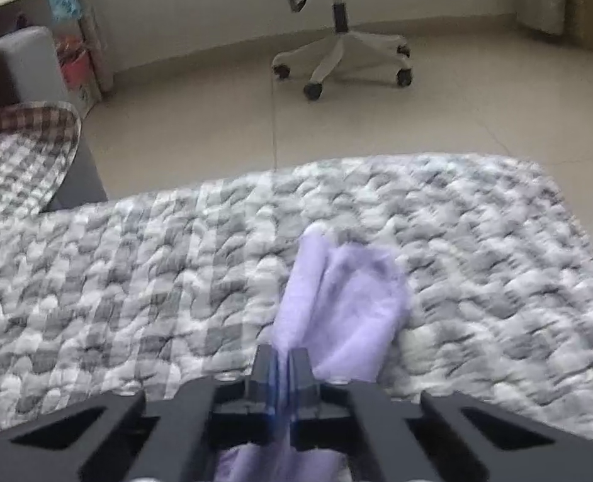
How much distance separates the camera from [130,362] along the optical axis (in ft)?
0.69

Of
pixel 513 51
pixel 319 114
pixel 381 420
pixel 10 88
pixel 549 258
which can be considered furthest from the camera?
pixel 513 51

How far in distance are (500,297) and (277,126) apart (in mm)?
1291

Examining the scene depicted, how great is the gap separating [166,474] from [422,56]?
78.73 inches

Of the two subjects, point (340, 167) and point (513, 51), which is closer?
point (340, 167)

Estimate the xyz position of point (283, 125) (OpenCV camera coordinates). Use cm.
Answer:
(-3.9, -36.1, 144.1)

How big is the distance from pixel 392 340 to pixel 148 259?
0.521 feet

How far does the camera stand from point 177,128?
1570 millimetres

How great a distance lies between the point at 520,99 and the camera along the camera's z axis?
1.38m

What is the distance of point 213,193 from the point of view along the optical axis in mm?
325

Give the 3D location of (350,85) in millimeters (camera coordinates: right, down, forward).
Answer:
(199, -560, 1627)

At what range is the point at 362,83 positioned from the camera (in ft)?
5.37

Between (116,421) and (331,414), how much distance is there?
0.140 feet

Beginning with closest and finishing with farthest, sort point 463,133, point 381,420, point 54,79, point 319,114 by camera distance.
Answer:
point 381,420 < point 54,79 < point 463,133 < point 319,114

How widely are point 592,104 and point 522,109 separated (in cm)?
27.9

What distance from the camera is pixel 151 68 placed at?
211.4 centimetres

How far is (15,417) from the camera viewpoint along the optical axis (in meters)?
0.19

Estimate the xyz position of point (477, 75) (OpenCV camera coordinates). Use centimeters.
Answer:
(67.4, -61.2, 157.6)

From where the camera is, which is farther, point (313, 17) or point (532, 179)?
point (313, 17)

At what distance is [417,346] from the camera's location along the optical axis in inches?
7.68

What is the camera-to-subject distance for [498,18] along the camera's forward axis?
2021 mm
